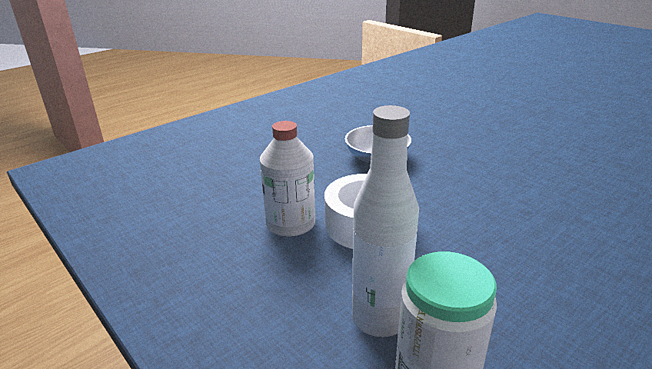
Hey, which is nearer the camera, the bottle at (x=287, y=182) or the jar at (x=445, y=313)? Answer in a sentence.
That's the jar.

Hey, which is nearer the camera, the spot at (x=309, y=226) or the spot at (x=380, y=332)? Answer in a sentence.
That's the spot at (x=380, y=332).

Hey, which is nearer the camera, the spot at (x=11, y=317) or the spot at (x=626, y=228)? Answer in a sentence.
That's the spot at (x=626, y=228).

